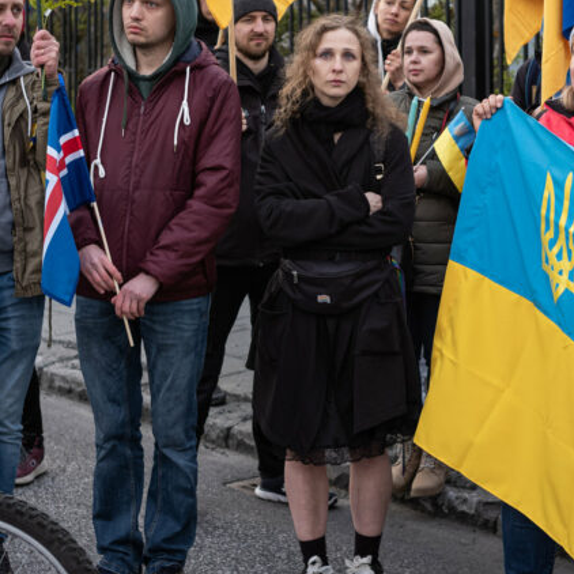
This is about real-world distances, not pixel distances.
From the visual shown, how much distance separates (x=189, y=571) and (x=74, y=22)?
24.3 feet

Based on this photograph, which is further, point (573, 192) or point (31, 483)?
point (31, 483)

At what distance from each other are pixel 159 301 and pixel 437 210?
1.48 meters

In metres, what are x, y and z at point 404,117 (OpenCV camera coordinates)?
(0.42, -0.60, 4.32)

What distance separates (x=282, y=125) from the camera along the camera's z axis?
4212 mm

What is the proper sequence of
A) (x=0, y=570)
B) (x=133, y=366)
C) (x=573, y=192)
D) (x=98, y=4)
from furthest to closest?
(x=98, y=4), (x=133, y=366), (x=573, y=192), (x=0, y=570)

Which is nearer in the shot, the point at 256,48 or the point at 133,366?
the point at 133,366

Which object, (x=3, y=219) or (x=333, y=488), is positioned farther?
(x=333, y=488)

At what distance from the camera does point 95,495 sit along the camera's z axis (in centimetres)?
435

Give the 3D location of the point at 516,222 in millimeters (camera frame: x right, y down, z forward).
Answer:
(751, -212, 4016)

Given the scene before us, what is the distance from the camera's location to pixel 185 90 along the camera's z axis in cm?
414

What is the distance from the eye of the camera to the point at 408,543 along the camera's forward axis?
16.4 feet

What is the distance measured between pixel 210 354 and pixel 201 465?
70 cm

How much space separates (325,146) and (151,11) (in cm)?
75

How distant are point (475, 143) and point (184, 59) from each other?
1051 mm

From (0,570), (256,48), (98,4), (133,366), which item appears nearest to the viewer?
(0,570)

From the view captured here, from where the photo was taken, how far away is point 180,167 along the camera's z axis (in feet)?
13.6

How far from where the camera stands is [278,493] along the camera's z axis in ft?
18.0

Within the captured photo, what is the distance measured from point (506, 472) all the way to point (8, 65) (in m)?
2.24

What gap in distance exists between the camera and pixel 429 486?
5.39 metres

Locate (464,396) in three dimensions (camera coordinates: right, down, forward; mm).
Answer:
(598, 369, 4129)

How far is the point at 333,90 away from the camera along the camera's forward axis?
4.11 metres

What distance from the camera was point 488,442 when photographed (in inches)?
159
